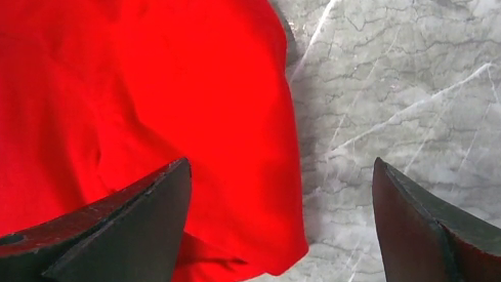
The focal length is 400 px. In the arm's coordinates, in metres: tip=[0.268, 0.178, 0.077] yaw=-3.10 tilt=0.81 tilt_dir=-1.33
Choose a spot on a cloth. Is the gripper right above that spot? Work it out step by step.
Cloth: pixel (118, 55)
Where the gripper would land: (312, 145)
Error right in the picture ≈ -0.100 m
Error up in the picture ≈ 0.047 m
Picture right, in the arm's axes = (cos(yaw), sin(yaw)) = (cos(-3.10), sin(-3.10)) = (-0.999, -0.042)
Picture up, in the arm's axes = (-sin(yaw), cos(yaw)) = (0.042, -0.999)
Move = error right × picture right + error up × picture up = -0.100 × (-0.999, -0.042) + 0.047 × (0.042, -0.999) = (0.102, -0.043) m
Target = tip + move = (0.268, 0.178) + (0.102, -0.043) = (0.370, 0.135) m
Length of the move = √(0.102² + (-0.043)²) = 0.111 m
Lined up (within 0.02 m)? 0.111 ≥ 0.02, so no
